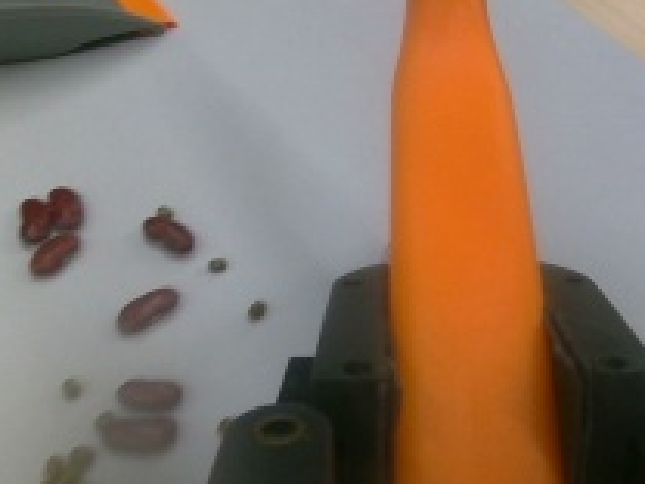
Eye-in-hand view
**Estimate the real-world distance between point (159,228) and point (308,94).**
They're about 3.1 inches apart.

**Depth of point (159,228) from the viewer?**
7.8 inches or so.

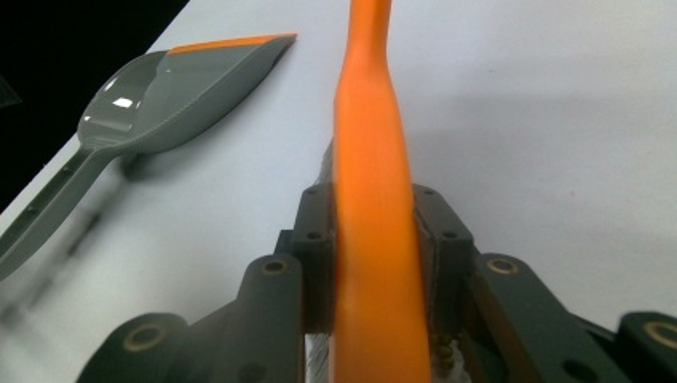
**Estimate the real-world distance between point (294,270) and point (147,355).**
They're about 1.1 inches apart.

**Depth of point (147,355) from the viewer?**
2.1 inches or so.

